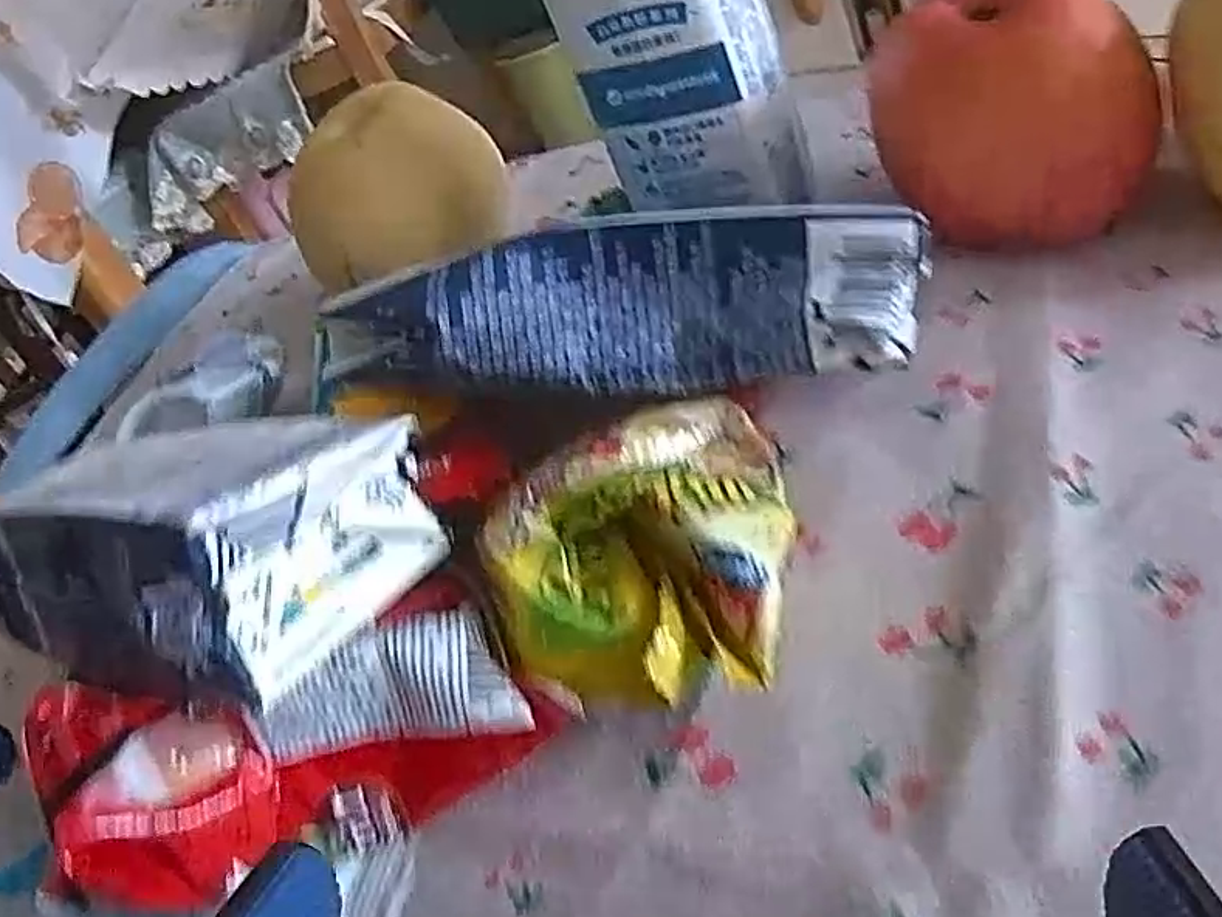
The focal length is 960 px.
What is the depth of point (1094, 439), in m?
0.18
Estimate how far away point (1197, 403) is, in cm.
17.8
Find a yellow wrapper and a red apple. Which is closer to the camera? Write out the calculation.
Yellow wrapper: at (632, 564), depth ≈ 16.6 cm
Red apple: at (1012, 89), depth ≈ 18.9 cm
Compare the depths: 16.6 < 18.9
Closer: yellow wrapper
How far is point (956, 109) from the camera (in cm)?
19.8
